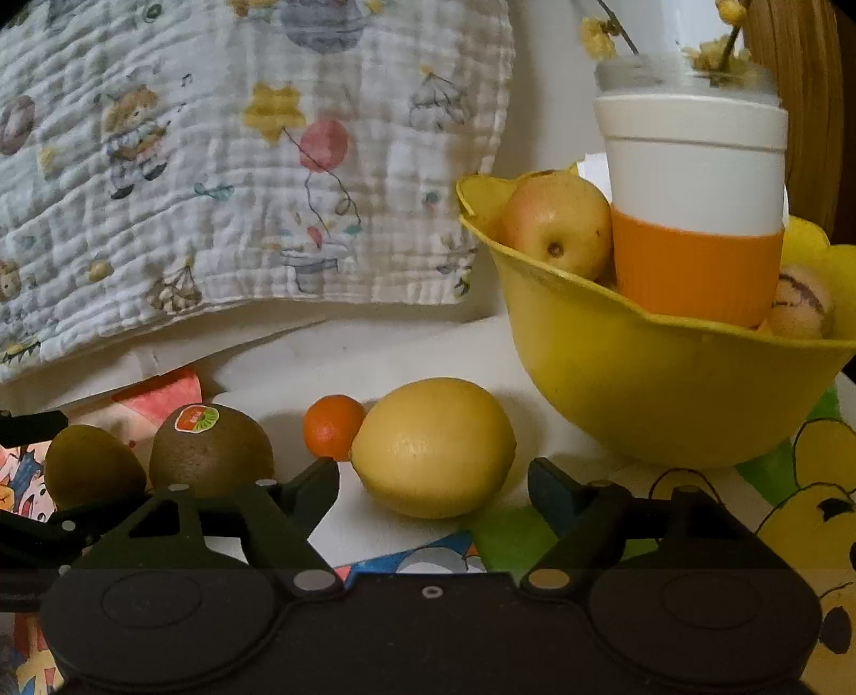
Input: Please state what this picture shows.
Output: The picture shows a dark gripper in front of several pieces of fruit, with a yellow bowl holding more fruit and a cup, and a patterned cloth behind them.
Input: How wide does the hand have to open to take the lemon at (434, 447)?
Output: ~61 mm
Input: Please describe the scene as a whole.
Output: A black gripper is visible at the bottom of the view, facing a row of fruit that includes two brown fruits, a small orange one and a yellow one. To the right, a yellow bowl contains fruit and a white cup with an orange band. A white quilted cloth printed with cartoon figures hangs in the background, and the surface below is covered with colourful illustrations.
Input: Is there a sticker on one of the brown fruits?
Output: Yes, one of the brown fruits bears a small sticker.
Input: need distance the lemon at (434, 447) to the yellow bowl at (669, 391)
Output: ~82 mm
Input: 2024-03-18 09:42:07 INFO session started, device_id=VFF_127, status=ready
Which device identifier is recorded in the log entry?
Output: VFF_127
